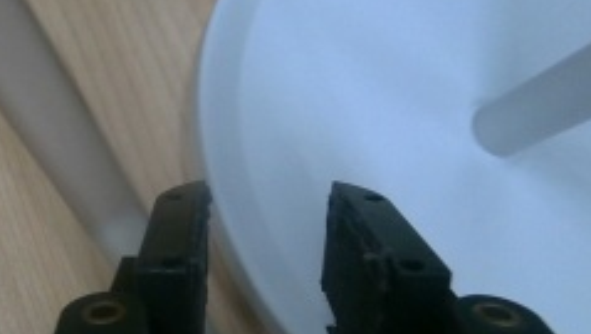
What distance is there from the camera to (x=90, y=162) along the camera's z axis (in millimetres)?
147

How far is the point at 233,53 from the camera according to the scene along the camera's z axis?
0.169 m

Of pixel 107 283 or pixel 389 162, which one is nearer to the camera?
pixel 107 283

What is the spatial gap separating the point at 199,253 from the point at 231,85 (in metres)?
0.095

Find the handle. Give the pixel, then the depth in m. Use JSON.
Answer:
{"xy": [25, 95], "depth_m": 0.149}

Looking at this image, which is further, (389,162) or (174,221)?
(389,162)

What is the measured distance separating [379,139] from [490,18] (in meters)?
0.073

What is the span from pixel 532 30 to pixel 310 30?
0.301 feet

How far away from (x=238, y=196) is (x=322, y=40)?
0.209ft

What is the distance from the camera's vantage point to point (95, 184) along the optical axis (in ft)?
0.472

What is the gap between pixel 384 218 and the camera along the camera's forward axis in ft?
0.300

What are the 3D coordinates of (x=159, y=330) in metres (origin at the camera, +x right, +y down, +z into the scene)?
(-0.019, 0.023, 0.072)

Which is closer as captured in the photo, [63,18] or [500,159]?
[63,18]

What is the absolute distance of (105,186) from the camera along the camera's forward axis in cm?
14.5

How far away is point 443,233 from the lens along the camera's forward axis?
0.582 ft

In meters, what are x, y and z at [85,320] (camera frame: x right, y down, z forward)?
(-0.027, 0.020, 0.064)

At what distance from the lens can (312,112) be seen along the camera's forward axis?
0.174 meters

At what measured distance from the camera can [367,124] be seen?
18.0cm
